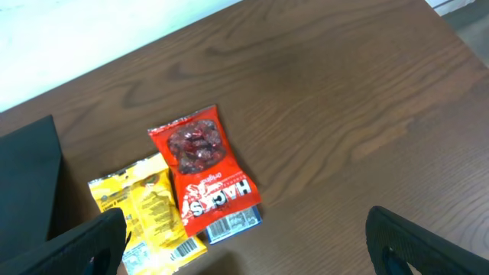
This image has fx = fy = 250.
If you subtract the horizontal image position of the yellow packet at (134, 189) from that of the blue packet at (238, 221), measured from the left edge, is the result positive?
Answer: yes
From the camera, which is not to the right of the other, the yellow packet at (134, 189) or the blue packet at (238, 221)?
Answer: the yellow packet
